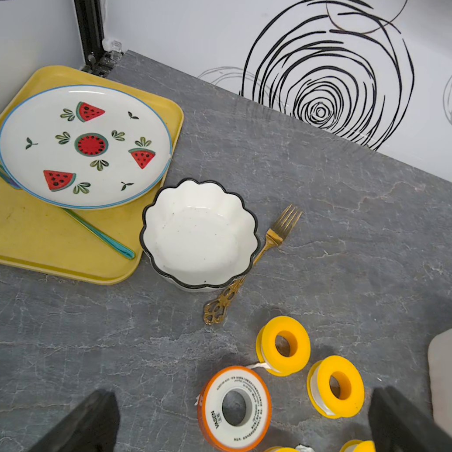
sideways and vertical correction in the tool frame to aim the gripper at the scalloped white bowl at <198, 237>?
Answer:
left: 2.3 inches, down: 3.4 inches
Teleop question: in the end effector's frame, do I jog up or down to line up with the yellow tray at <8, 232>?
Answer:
down
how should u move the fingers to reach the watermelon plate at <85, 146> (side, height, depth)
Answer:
left: 8.4 inches, up: 0.3 inches, forward: 13.5 inches
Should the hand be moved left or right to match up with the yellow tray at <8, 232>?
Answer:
left
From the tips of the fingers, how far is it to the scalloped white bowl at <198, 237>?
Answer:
11.6 inches
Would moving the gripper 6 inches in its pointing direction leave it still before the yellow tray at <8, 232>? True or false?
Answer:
true
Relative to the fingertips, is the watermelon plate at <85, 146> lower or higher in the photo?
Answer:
higher
